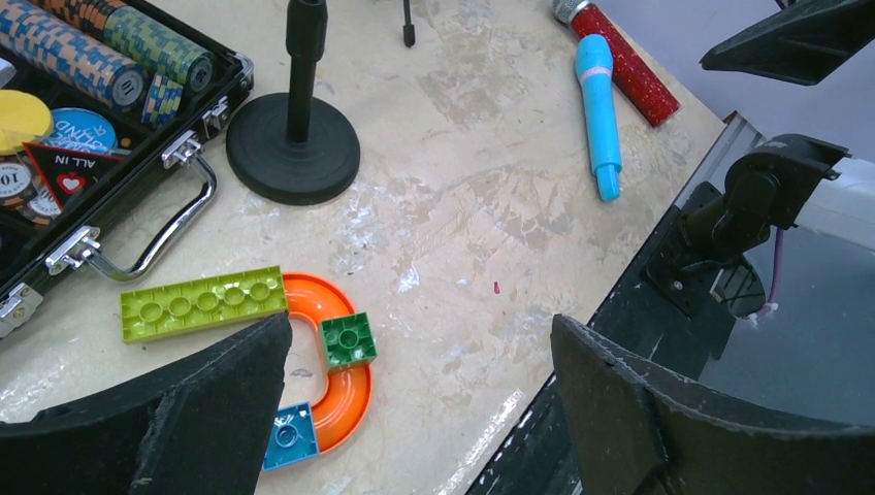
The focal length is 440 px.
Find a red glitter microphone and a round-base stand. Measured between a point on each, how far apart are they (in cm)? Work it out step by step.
Red glitter microphone: pixel (648, 90), depth ≈ 56.6 cm
Round-base stand: pixel (299, 174), depth ≈ 35.8 cm
Gap across the image ≈ 40.6 cm
Depth gap = 56.6 - 35.8 = 20.8 cm
Total distance = √(gap across the image² + depth gap²) = √(40.6² + 20.8²) = 45.6 cm
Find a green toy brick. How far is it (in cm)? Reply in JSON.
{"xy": [168, 309], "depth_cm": 27.6}
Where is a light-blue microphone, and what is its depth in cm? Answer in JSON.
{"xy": [593, 61], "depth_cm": 54.1}
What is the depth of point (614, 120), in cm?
51.0
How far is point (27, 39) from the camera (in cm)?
30.3
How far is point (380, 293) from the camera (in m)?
0.355
